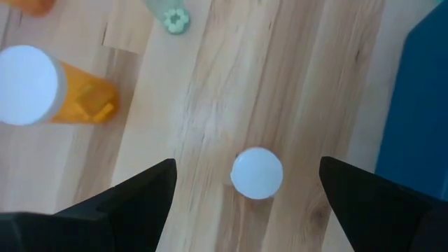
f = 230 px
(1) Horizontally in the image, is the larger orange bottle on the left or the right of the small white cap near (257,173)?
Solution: left
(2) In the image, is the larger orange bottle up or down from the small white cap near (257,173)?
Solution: up
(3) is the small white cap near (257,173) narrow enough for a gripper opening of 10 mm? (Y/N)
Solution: N
